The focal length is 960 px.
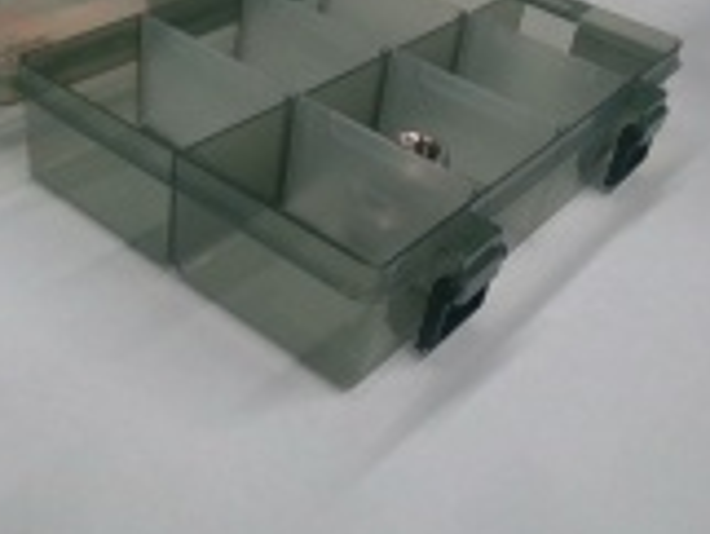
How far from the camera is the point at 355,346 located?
9.29 inches

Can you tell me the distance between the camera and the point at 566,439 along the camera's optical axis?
246 mm

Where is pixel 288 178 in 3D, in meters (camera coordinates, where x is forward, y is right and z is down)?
(0.288, -0.020, -0.027)

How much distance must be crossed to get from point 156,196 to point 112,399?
0.058 m

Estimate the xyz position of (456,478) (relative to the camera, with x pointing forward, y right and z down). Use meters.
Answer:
(0.230, 0.024, 0.050)

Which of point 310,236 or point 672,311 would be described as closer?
point 310,236

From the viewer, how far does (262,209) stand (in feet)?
0.746

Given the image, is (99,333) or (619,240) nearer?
(99,333)

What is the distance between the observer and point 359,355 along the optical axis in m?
0.239

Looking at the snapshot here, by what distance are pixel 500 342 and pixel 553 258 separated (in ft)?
0.155

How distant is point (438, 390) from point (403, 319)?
0.020 metres

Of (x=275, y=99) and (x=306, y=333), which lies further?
(x=275, y=99)

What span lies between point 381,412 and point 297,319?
3.1 centimetres

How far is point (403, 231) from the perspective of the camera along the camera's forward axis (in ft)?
0.879

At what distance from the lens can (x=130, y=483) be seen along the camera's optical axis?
0.214m

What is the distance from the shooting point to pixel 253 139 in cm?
26.7

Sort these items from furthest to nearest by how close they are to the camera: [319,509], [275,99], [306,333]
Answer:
[275,99] > [306,333] > [319,509]

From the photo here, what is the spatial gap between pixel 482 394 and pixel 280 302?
0.190ft

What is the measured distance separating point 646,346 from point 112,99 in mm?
179

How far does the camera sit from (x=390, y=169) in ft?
0.860

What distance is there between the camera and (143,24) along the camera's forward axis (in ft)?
0.979

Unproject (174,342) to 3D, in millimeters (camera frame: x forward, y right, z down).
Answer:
(249, -47, 19)

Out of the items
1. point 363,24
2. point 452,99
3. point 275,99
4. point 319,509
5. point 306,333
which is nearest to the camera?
point 319,509
